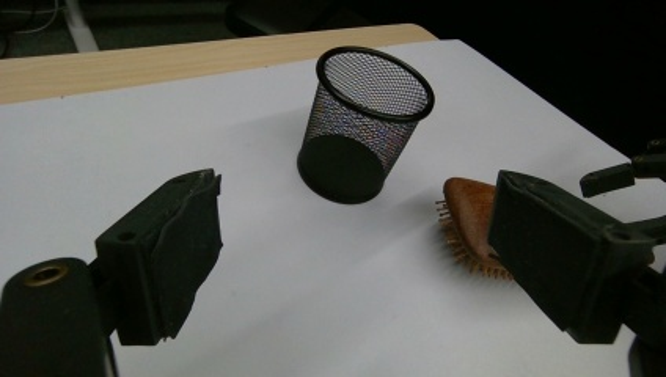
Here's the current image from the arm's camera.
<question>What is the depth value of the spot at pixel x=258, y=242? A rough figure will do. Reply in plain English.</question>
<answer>Close to 251 mm.</answer>
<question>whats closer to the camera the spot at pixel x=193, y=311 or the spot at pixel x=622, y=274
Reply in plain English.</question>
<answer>The spot at pixel x=622, y=274 is in front.</answer>
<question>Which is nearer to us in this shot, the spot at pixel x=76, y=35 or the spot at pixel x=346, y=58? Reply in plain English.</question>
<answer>The spot at pixel x=346, y=58 is closer to the camera.</answer>
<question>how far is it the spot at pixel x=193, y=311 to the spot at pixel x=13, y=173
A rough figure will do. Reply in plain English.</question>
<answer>The distance is about 164 mm.</answer>
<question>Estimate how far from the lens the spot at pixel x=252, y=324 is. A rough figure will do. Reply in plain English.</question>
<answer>About 214 mm from the camera.</answer>
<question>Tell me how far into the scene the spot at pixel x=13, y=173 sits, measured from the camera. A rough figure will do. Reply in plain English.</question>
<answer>Somewhere near 236 mm.</answer>
